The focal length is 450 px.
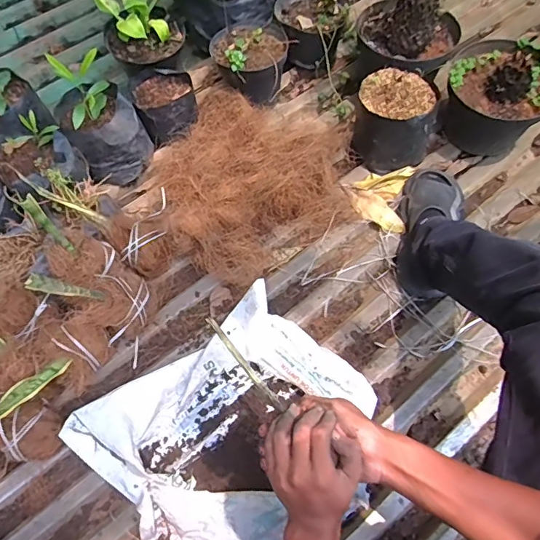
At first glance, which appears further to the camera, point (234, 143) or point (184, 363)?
point (234, 143)

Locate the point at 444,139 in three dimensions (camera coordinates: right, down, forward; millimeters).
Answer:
(390, -292, 1010)

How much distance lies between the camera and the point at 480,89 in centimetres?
90.7

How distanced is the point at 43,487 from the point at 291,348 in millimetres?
457

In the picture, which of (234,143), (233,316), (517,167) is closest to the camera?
(233,316)

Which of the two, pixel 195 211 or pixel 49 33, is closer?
pixel 195 211

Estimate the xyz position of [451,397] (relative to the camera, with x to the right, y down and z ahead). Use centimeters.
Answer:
(31.5, 22.2, 78.4)

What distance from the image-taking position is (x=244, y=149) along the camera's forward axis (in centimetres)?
91.1

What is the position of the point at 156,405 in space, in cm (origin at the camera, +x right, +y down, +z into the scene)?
(-18.6, 22.3, 74.3)

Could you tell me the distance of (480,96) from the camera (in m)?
0.902

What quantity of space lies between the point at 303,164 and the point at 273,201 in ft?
0.329

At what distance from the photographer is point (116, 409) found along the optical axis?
72.8 centimetres

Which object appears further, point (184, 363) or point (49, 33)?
point (49, 33)

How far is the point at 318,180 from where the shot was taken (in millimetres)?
905

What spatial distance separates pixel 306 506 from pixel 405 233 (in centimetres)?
59.2

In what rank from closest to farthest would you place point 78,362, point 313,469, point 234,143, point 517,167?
point 313,469 < point 78,362 < point 234,143 < point 517,167

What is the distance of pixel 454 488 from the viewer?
42.8 centimetres

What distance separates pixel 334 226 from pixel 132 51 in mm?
571

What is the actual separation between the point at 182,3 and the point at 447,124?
2.171 feet

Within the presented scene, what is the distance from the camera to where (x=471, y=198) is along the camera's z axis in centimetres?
95.7

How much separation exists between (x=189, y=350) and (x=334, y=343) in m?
0.263

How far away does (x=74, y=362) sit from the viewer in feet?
2.405

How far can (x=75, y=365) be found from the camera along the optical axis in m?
0.731
